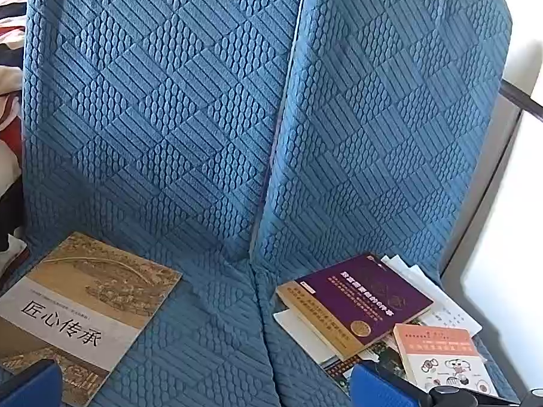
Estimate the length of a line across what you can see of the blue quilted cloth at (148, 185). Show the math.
True size ≈ 36.7 cm
Endpoints: (24, 181), (264, 189)
Size in pixels = √((264 − 24)² + (189 − 181)²) = 240 px
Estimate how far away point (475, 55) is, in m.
0.57
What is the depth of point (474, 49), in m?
0.57
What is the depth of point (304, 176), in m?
0.65
